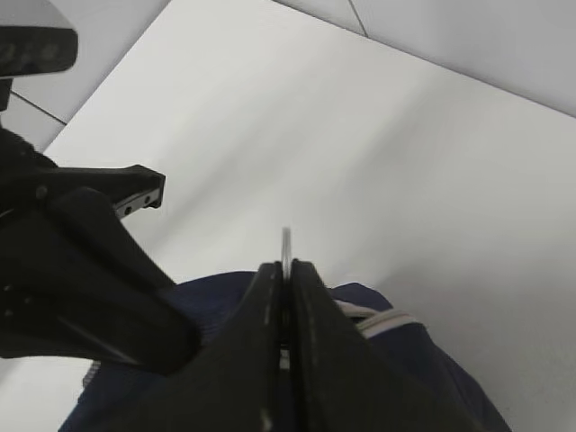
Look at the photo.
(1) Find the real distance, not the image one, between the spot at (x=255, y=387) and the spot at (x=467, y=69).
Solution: 0.371m
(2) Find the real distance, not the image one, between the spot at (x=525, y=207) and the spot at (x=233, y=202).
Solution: 0.265m
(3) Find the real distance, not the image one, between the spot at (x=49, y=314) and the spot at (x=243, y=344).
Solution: 0.110m
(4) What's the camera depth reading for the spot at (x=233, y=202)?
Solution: 0.453m
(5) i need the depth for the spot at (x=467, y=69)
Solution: 0.374m
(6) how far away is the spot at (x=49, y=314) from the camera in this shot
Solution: 0.157m
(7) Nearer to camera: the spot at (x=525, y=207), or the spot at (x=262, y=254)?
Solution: the spot at (x=525, y=207)
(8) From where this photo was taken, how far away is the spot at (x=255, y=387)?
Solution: 0.066m
